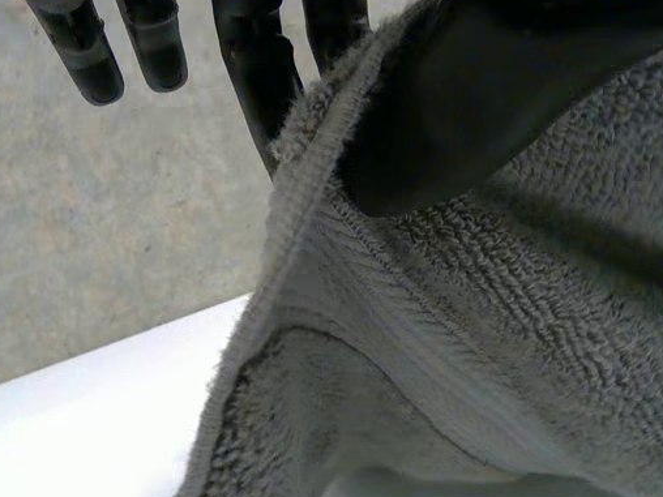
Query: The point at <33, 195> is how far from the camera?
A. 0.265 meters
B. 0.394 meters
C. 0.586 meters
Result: C
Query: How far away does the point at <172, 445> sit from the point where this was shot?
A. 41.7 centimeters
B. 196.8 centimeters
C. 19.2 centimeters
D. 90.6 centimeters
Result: A
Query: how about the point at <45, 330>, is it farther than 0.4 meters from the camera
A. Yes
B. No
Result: A
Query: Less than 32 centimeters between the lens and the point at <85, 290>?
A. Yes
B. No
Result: B
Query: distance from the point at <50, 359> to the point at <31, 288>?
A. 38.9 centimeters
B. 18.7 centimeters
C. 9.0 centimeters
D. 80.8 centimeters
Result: C
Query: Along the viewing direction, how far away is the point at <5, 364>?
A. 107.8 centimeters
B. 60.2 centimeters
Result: B
